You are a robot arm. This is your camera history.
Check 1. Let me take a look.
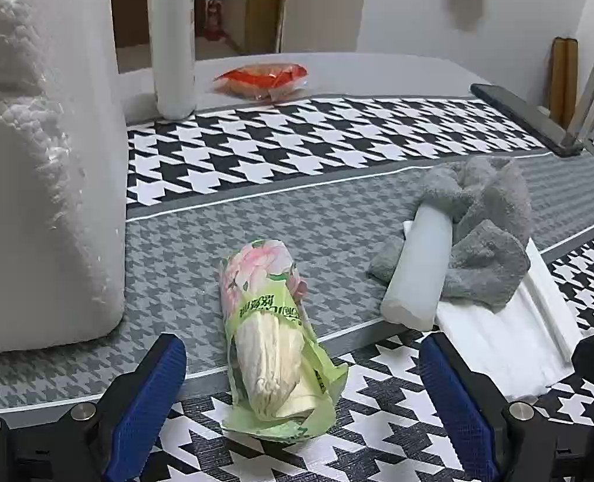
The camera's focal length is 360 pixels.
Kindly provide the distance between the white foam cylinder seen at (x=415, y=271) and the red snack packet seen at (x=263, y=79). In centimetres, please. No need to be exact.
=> 25 centimeters
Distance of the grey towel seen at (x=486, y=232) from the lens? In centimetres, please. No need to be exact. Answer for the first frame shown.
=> 16 centimeters
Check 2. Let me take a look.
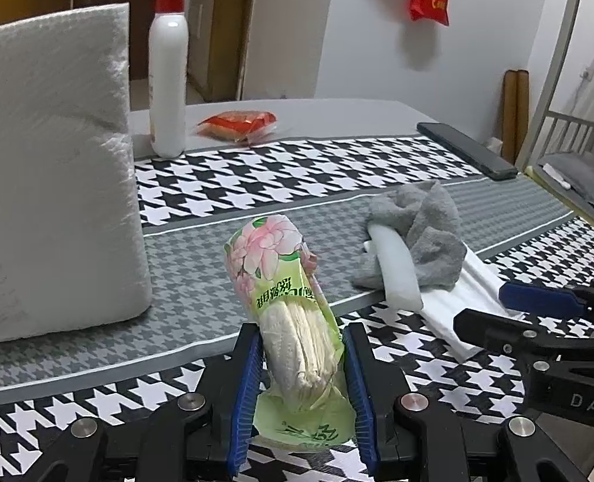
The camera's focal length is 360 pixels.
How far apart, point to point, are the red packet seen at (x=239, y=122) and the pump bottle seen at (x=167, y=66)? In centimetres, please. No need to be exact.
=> 12 centimeters
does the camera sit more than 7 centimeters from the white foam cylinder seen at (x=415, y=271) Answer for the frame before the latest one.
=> yes
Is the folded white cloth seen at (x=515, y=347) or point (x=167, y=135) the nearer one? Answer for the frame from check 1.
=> the folded white cloth seen at (x=515, y=347)
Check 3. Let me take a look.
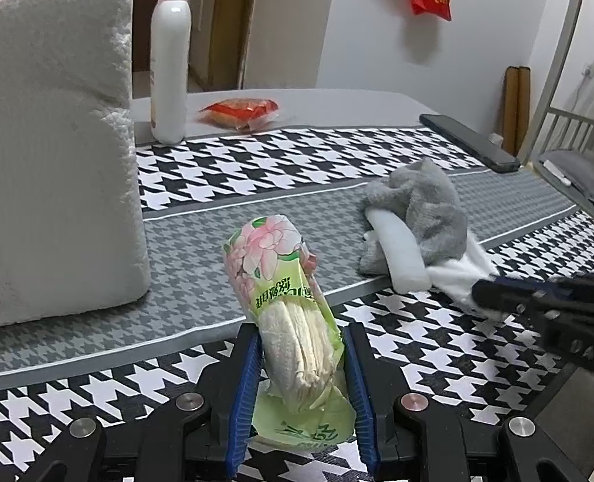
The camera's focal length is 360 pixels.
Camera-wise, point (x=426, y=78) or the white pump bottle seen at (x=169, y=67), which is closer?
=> the white pump bottle seen at (x=169, y=67)
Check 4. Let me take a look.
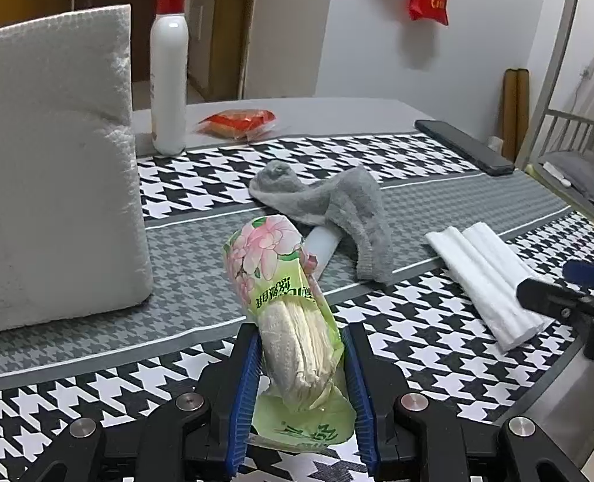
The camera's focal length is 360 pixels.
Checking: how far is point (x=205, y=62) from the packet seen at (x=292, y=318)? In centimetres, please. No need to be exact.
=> 313 centimeters
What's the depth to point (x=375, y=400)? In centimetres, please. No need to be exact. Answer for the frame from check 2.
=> 8 centimeters
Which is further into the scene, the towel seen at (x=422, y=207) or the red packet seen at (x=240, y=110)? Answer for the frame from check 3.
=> the red packet
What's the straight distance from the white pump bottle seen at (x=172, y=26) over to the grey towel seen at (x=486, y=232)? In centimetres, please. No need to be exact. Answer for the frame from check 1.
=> 26 centimeters
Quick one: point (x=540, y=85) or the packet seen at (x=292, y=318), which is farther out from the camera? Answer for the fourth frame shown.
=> point (x=540, y=85)
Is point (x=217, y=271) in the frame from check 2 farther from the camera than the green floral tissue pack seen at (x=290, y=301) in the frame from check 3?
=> yes
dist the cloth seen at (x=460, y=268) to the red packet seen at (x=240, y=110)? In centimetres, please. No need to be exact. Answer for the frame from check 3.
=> 28 centimeters
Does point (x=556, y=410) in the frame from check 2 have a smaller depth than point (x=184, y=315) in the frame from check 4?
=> yes
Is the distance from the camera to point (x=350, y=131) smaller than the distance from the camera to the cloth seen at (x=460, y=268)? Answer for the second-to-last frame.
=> no
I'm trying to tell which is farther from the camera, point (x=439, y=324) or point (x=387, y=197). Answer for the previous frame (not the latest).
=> point (x=387, y=197)
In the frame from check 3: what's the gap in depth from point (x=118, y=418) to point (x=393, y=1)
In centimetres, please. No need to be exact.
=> 111 centimeters
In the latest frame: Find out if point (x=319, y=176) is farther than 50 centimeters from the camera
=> no
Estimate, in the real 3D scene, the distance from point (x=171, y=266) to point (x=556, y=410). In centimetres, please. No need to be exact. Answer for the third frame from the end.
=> 23 centimeters
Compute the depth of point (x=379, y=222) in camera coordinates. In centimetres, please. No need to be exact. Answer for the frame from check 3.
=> 25 centimeters
